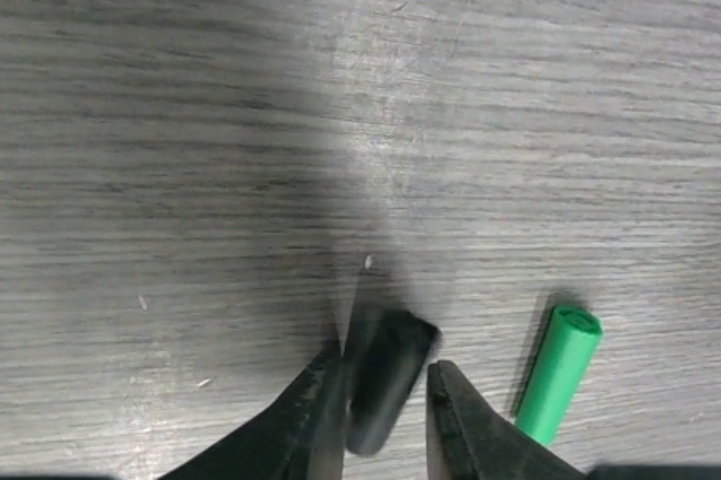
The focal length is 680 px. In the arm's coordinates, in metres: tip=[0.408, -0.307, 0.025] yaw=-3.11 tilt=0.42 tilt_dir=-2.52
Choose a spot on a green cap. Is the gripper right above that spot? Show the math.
Green cap: pixel (572, 336)
Where the gripper would land: (382, 366)
Offset right in the picture ≈ 0.043 m
Offset up in the picture ≈ 0.002 m
Picture right, in the arm's axes = (cos(yaw), sin(yaw)) = (cos(-3.11), sin(-3.11)) = (-1.000, -0.032)
Picture up, in the arm's axes = (-sin(yaw), cos(yaw)) = (0.032, -1.000)
Move = offset right · picture right + offset up · picture up = 0.043 · (-1.000, -0.032) + 0.002 · (0.032, -1.000) = (-0.043, -0.003) m
Target = tip + move = (0.408, -0.307) + (-0.043, -0.003) = (0.365, -0.310) m
Length of the move = √((-0.043)² + (-0.003)²) = 0.043 m
Lined up (within 0.02 m)? 0.043 ≥ 0.02, so no
